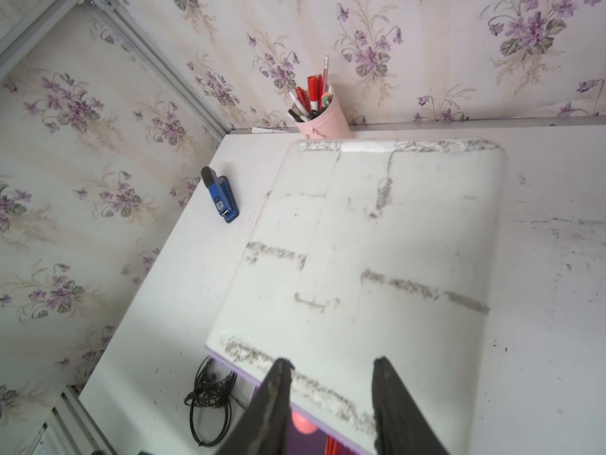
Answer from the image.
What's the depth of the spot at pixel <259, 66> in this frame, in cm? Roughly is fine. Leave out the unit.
58
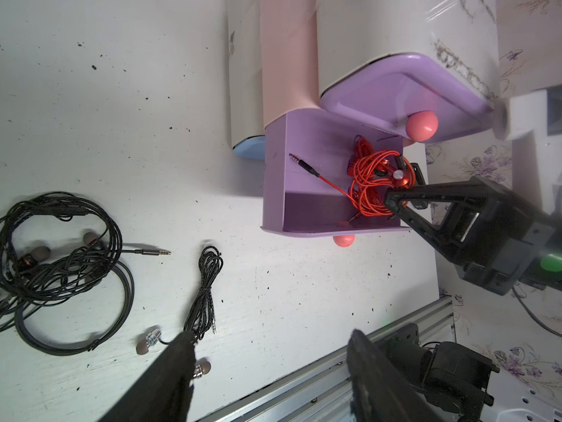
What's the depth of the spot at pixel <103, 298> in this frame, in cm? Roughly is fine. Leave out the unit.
22
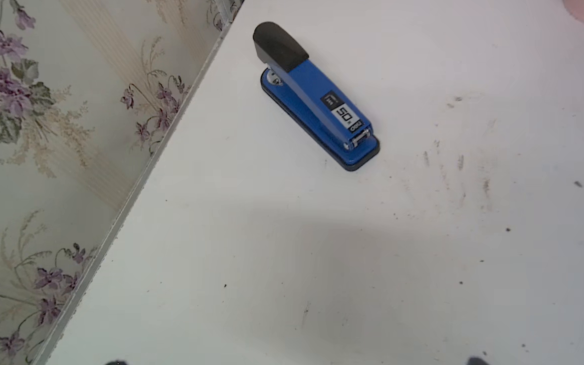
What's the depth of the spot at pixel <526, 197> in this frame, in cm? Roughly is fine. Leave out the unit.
24
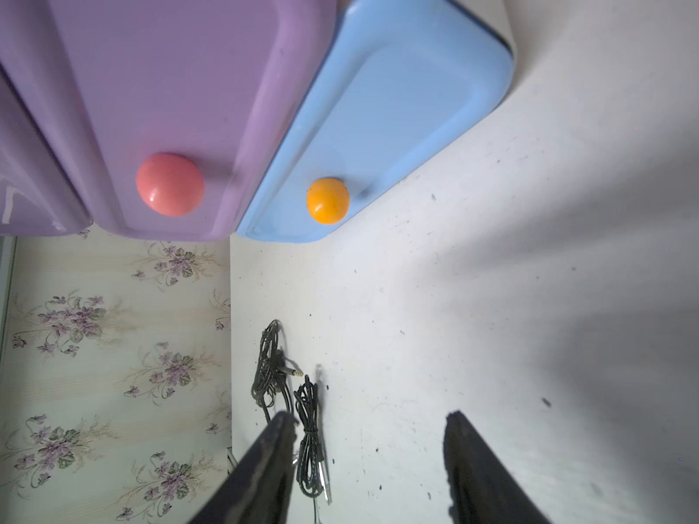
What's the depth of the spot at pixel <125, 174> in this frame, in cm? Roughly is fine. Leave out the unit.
14
